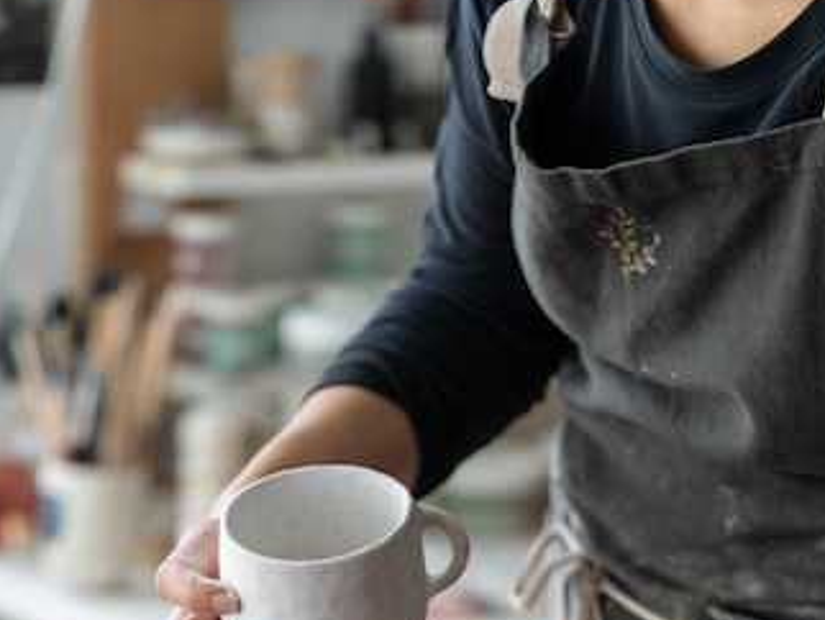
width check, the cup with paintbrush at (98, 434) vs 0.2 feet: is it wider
Yes.
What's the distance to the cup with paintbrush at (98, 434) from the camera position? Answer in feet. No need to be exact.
Around 11 feet.
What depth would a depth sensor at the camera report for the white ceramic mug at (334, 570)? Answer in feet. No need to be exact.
Around 7 feet.
